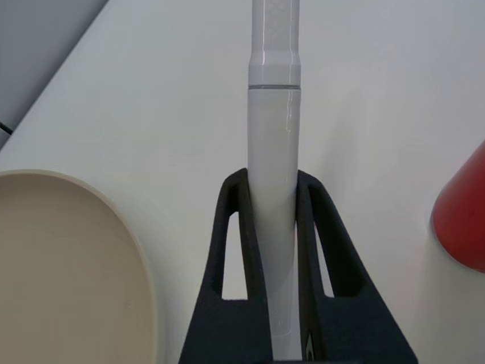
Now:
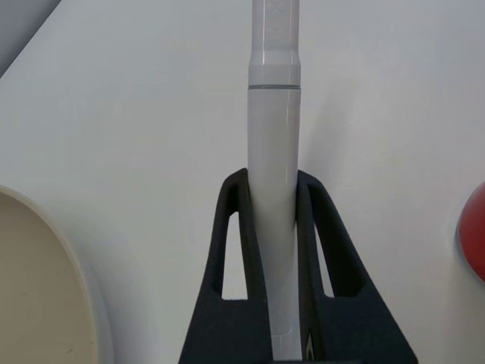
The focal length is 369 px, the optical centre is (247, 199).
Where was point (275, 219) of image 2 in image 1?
moved
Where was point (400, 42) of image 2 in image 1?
[395, 61]
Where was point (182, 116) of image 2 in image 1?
[211, 119]
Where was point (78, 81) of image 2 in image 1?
[118, 86]
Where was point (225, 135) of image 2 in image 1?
[247, 136]
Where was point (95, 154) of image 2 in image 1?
[137, 150]
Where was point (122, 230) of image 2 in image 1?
[163, 214]
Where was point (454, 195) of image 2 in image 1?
[433, 189]
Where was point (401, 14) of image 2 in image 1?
[396, 35]
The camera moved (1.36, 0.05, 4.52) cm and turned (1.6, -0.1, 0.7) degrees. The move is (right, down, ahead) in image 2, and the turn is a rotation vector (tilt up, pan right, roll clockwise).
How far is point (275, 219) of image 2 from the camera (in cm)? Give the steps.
In image 1: it moved, so can't triangulate
Depth ≈ 11.9 cm
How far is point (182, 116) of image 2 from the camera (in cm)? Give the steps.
In image 1: (211, 119)
Lens distortion: small
Without the rotation = (211, 119) rotated by (-1.6, 0.1, -0.7) degrees = (211, 130)
Shift in x = 211 − 182 = 29 px
Pixels from centre = 211 − 247 = -36 px
Depth = (focal length × move right − pixels from centre × move ahead) ÷ shift = (369 × 1.36 − (-36) × 4.52) ÷ 29 = (501.84 − (-162.72)) ÷ 29 = 664.56 ÷ 29 = 22.9 cm
